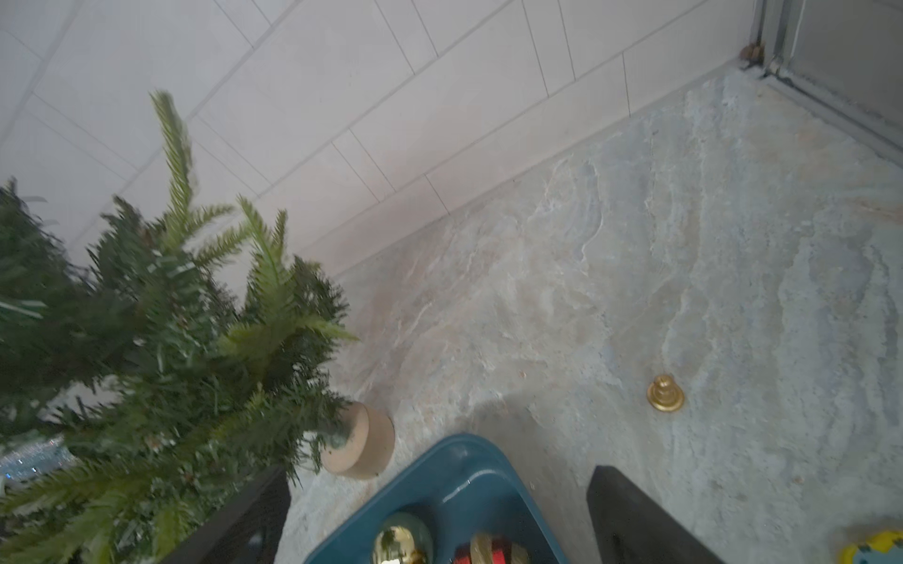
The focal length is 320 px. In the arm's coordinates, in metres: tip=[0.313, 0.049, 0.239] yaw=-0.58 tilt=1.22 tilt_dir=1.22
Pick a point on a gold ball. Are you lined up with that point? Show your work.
Gold ball: at (401, 540)
Where the gripper would land if lowered straight down: (596, 540)
Gap right in the image ~ -0.156 m
Gap up in the image ~ 0.001 m
Image right, in the arm's axes = (cos(yaw), sin(yaw)) = (cos(-0.58), sin(-0.58)) = (0.836, -0.548)
Image up, in the arm's axes = (-sin(yaw), cos(yaw)) = (0.548, 0.836)
Move = gap right * image right + gap up * image up = -0.156 * (0.836, -0.548) + 0.001 * (0.548, 0.836) = (-0.130, 0.086) m
Goal = tip + move = (0.313, 0.049) + (-0.130, 0.086) = (0.183, 0.135) m
Distance to move = sqrt((-0.130)**2 + 0.086**2) = 0.156 m
Lined up (within 0.02 m)? 0.156 >= 0.02, so no
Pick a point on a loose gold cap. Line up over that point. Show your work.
Loose gold cap: at (664, 392)
Where the gripper would land if lowered straight down: (596, 540)
Gap right in the image ~ 0.081 m
Gap up in the image ~ 0.086 m
Image right, in the arm's axes = (cos(yaw), sin(yaw)) = (cos(-0.58), sin(-0.58)) = (0.836, -0.548)
Image up, in the arm's axes = (-sin(yaw), cos(yaw)) = (0.548, 0.836)
Move = gap right * image right + gap up * image up = 0.081 * (0.836, -0.548) + 0.086 * (0.548, 0.836) = (0.115, 0.028) m
Goal = tip + move = (0.313, 0.049) + (0.115, 0.028) = (0.428, 0.077) m
Distance to move = sqrt(0.115**2 + 0.028**2) = 0.118 m
Lined up already (within 0.02 m)? 0.118 >= 0.02, so no
